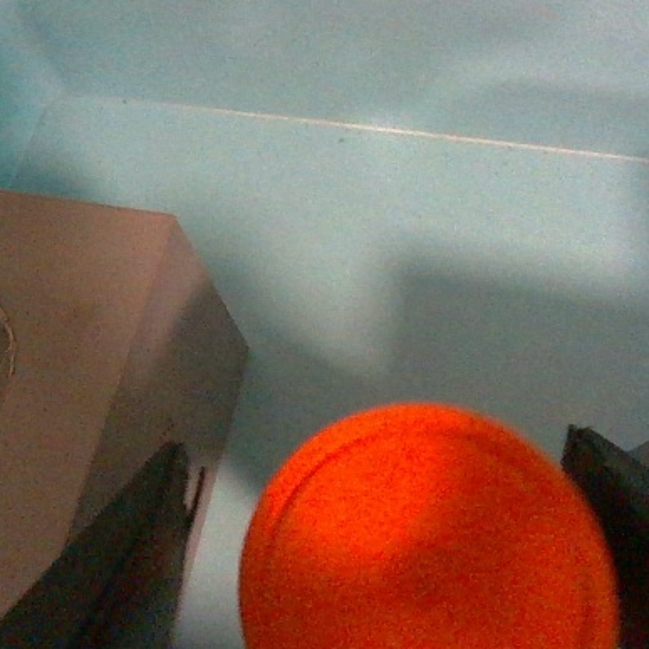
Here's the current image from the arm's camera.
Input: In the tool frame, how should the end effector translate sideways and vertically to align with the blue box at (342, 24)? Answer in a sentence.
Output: In the tool frame, pointing the fingers straight at the blue box at (342, 24) calls for a shift of 0.007 metres to the right and 0.040 metres up.
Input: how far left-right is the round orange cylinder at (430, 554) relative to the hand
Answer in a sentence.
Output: Compared with the fingertips, the round orange cylinder at (430, 554) sits off to the side by 0.009 metres to the right.
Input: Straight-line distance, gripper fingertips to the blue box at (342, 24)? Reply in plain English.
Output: Distance from the fingertips to the blue box at (342, 24): 0.151 metres.
